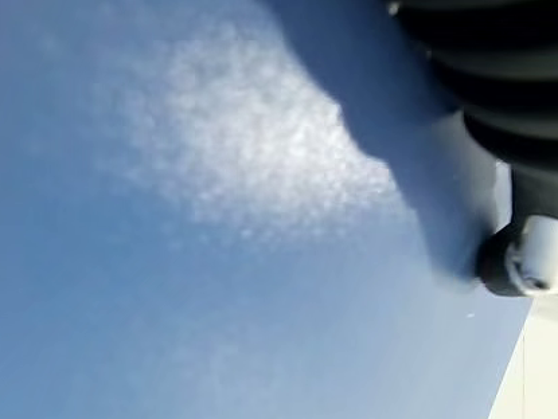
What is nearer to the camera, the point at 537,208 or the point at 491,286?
the point at 537,208

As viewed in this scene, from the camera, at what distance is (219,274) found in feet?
0.25

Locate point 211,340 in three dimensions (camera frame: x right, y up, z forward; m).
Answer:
(-0.012, -0.024, 0.075)

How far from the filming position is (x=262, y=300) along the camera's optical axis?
84 mm

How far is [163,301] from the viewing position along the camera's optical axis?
2.66 inches

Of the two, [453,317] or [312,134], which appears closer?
[312,134]

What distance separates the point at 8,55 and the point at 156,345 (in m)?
0.04

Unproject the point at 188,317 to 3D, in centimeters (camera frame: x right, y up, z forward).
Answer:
(-1.6, -1.9, 7.1)

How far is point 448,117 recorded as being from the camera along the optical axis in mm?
82

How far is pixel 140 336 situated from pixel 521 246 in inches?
2.92

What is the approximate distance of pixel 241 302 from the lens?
0.08 meters

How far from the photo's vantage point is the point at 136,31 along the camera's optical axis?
5.1 centimetres

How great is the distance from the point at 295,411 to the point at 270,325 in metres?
0.03

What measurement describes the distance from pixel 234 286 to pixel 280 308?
1.5cm

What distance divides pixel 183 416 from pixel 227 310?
2.0cm

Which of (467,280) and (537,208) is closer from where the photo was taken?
(537,208)

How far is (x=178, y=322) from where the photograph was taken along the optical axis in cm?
7.0

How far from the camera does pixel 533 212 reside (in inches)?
2.97

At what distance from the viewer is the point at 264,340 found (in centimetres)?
8.7

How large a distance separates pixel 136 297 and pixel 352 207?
0.04 metres

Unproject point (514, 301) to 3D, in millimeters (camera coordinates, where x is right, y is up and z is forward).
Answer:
(81, -32, 140)
